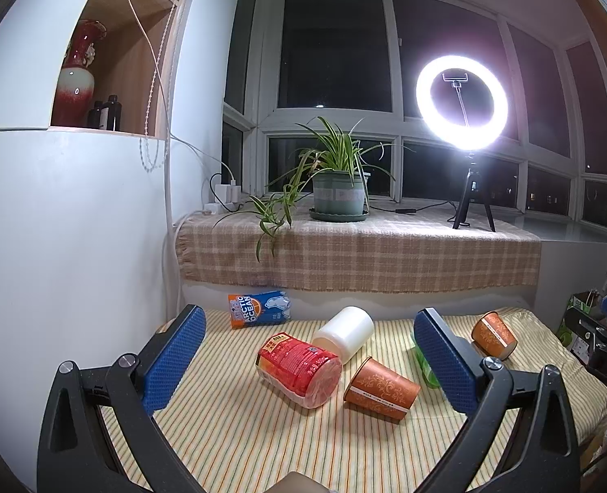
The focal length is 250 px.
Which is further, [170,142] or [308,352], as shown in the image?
[170,142]

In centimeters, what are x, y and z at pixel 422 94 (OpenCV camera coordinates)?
(30.0, -38.1, 49.5)

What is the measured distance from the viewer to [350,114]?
1.070 m

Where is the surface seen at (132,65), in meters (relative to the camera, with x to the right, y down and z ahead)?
(-0.418, -0.430, 0.375)

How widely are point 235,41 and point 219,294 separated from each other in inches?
46.57

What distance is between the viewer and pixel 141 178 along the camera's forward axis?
397 mm

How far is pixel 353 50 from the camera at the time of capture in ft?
3.265

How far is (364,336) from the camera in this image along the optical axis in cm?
38.3

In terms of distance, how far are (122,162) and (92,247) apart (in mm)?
157

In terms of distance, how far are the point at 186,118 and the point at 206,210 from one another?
25.6 centimetres

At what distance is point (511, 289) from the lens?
47.8 cm

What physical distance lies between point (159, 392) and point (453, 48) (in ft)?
5.480

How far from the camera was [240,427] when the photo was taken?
245 mm

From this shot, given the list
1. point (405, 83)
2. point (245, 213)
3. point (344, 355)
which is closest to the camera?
point (344, 355)

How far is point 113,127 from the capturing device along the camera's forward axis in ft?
1.331

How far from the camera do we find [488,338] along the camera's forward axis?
336mm

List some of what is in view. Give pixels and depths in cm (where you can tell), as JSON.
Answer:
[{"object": "orange patterned paper cup", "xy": [381, 385], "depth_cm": 25.8}, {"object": "red-labelled clear plastic bottle", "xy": [298, 366]}, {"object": "white plastic cylinder", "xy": [345, 334], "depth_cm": 35.9}]

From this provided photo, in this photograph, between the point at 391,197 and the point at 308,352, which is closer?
the point at 308,352
